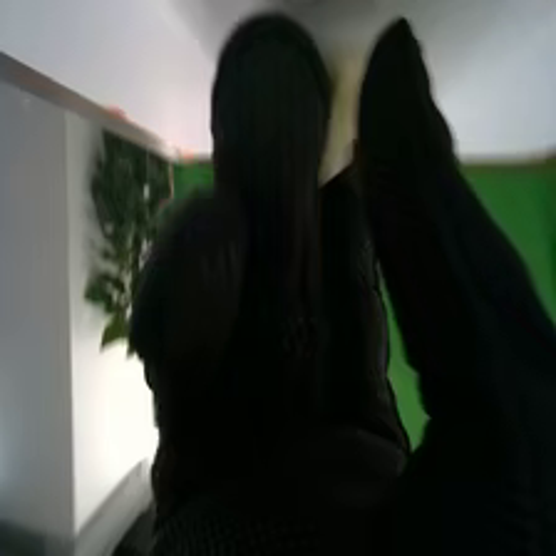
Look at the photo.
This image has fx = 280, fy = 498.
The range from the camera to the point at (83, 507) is 249 cm.
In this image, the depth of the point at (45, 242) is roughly 238 cm.
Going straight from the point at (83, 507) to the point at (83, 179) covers 166 cm.
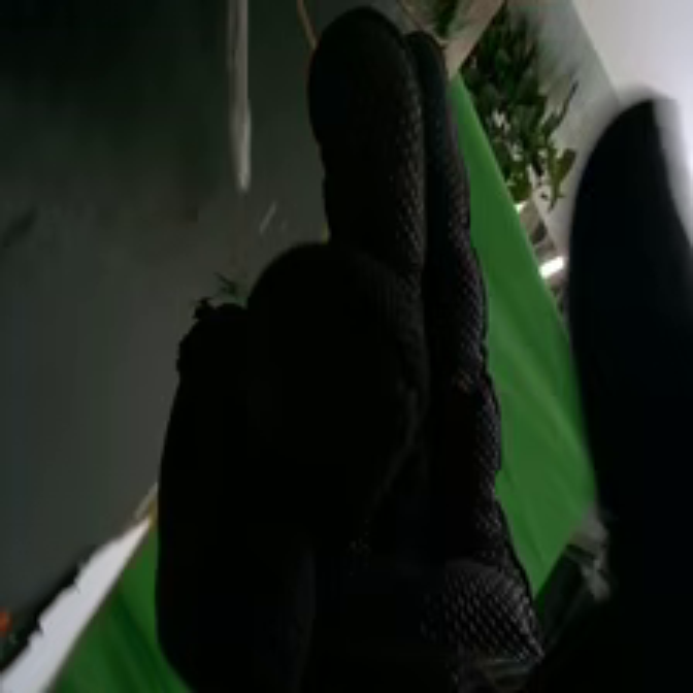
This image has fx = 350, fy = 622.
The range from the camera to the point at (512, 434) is 126 cm.
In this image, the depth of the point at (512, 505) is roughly 125 cm.
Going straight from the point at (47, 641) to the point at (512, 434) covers 129 cm.
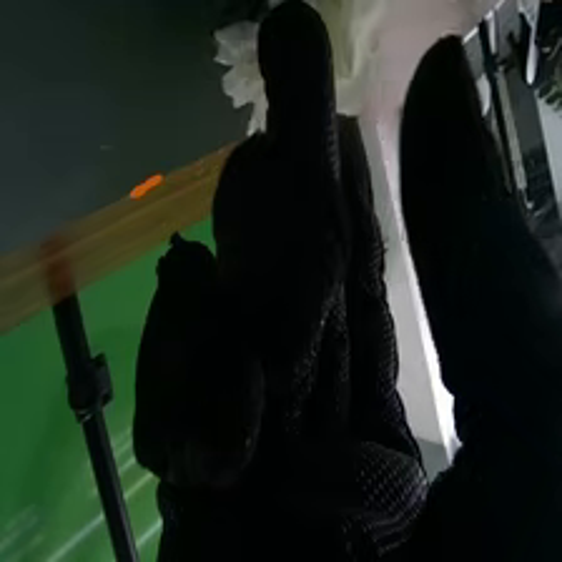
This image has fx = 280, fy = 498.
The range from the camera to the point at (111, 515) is 30 cm.
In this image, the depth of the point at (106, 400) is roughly 30 cm.
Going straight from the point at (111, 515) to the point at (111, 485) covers 2 cm.
